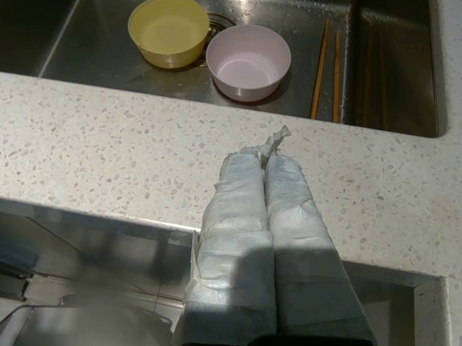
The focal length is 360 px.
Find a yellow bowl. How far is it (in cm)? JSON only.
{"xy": [169, 29], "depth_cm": 55.7}
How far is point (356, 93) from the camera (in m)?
0.487
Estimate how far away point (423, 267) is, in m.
0.217
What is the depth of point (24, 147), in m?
0.257
